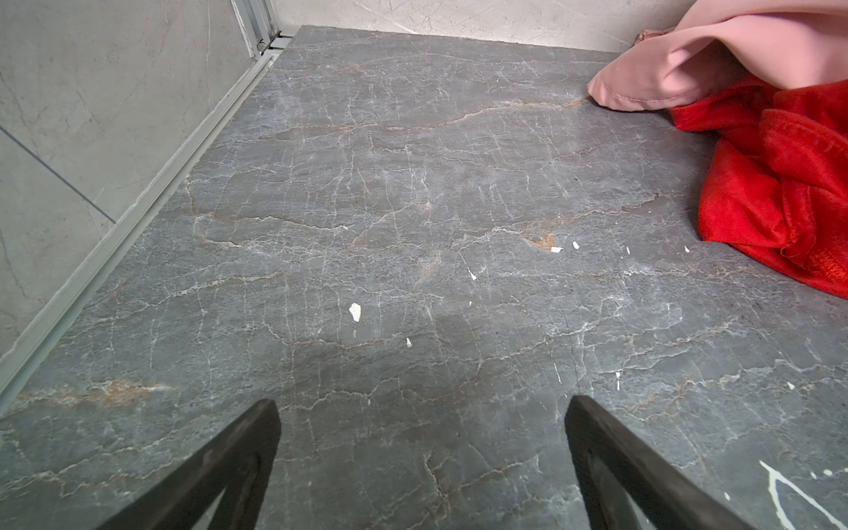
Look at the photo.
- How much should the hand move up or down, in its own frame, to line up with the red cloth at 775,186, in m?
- up: 0.039 metres
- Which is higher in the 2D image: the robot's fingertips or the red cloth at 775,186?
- the red cloth at 775,186
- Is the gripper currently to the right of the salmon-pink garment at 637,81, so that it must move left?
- no
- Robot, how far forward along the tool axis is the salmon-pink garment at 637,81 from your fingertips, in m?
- about 0.204 metres
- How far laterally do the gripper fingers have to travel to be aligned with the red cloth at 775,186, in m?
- right: 0.222 metres
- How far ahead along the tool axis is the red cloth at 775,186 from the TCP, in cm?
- about 11.9 centimetres
